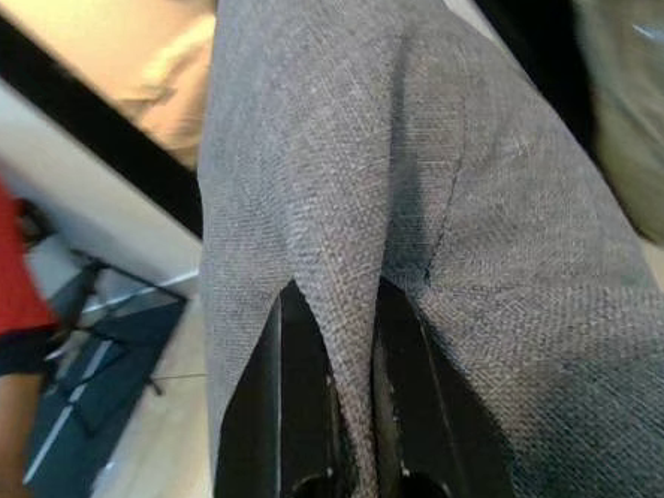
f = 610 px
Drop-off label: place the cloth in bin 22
The fabric near 331,141 or the spot at pixel 207,277, which one's closer?
Answer: The fabric near 331,141
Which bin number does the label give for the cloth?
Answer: Bin 22
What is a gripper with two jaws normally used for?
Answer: It is normally used for grasping and holding objects so they can be moved.
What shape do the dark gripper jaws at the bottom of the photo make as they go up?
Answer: They taper to narrow tips, like tall triangles.
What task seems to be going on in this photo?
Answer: A gripper seems to be picking up or handling a piece of cloth.
From where this photo was taken, how far away is the spot at pixel 437,181 (inches)?
Answer: 4.5 in
Distance of the spot at pixel 537,247 from the lens (inches)?
Answer: 4.5 in
The spot at pixel 251,359 and the spot at pixel 332,36: how much farther off is the second one (inches)?
Answer: 1.3 in
